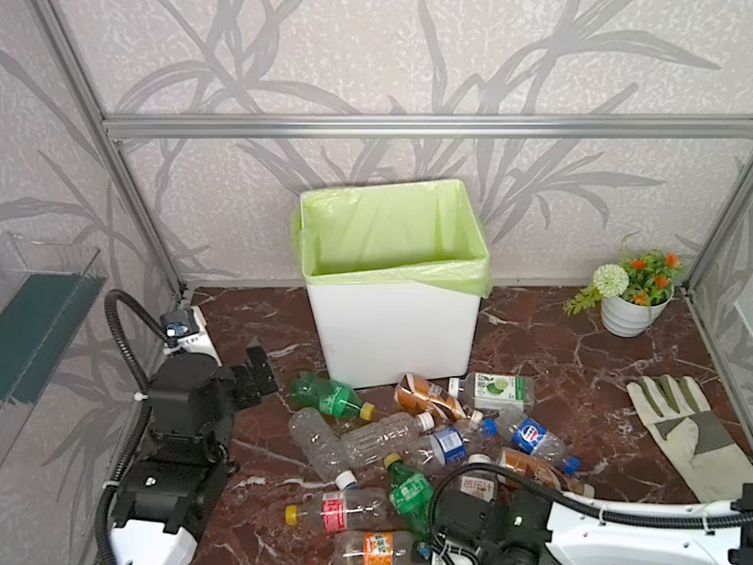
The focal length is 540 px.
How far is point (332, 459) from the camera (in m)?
0.908
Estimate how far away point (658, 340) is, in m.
1.141
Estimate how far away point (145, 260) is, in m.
1.166
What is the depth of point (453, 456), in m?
0.927
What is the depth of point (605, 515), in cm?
53.4
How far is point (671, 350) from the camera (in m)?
1.126
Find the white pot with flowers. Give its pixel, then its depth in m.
(628, 293), 1.046 m
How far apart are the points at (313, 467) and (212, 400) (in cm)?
40.9
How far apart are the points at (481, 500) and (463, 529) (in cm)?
4.1
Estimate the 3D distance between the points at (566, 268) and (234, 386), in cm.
86.4
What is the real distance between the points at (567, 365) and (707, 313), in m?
0.405
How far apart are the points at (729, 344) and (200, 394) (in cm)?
109.6
